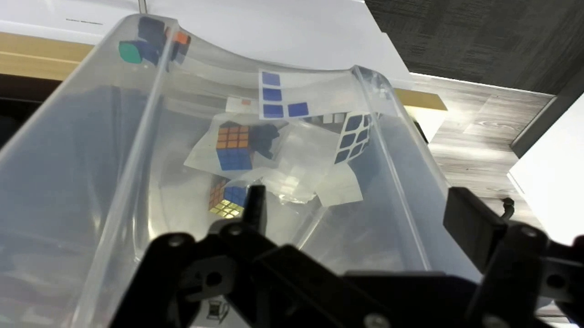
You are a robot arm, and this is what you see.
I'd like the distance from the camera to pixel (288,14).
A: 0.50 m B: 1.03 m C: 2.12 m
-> A: 0.50 m
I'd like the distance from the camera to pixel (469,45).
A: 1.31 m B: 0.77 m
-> A: 1.31 m
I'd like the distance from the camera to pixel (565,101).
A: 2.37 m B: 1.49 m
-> B: 1.49 m
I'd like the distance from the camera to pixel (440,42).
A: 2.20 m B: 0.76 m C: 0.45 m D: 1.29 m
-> D: 1.29 m
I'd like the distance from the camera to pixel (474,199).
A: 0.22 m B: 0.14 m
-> B: 0.14 m
